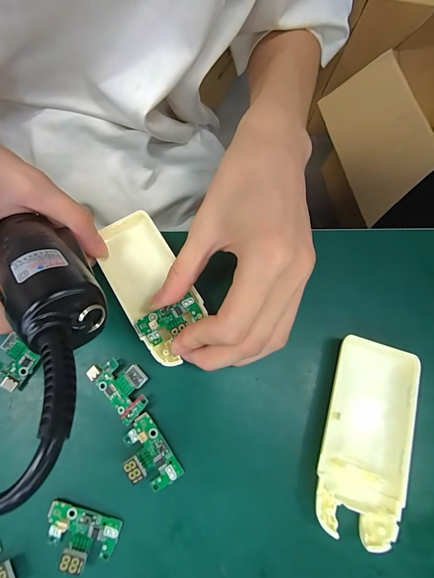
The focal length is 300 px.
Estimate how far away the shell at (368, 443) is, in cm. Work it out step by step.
Edge pixels: (396, 348), (367, 550)
Actual size ≈ 11.8 cm
Size in pixels = √((396 - 367)² + (550 - 348)²) = 204 px
Distance from the camera = focal length · actual size / size in pixels = 300 · 11.8 / 204 = 17.4 cm
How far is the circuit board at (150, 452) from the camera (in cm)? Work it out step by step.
Edge pixels: (134, 419), (173, 482)
Actual size ≈ 4.2 cm
Size in pixels = √((173 - 134)² + (482 - 419)²) = 74 px
Distance from the camera = focal length · actual size / size in pixels = 300 · 4.2 / 74 = 17.0 cm
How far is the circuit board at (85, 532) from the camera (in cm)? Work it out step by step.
Edge pixels: (47, 517), (117, 541)
Actual size ≈ 4.0 cm
Size in pixels = √((117 - 47)² + (541 - 517)²) = 74 px
Distance from the camera = focal length · actual size / size in pixels = 300 · 4.0 / 74 = 16.2 cm
